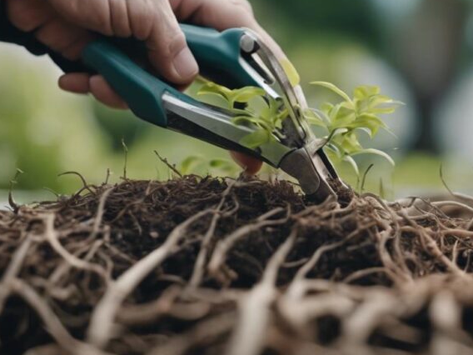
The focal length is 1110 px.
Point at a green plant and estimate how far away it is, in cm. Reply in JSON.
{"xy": [321, 117], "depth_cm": 70.1}
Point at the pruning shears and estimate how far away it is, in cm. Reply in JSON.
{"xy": [217, 122], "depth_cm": 68.1}
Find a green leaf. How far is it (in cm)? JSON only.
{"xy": [377, 153], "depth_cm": 70.1}
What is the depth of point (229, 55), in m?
0.711
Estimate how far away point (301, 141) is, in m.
0.684
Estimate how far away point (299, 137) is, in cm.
68.4
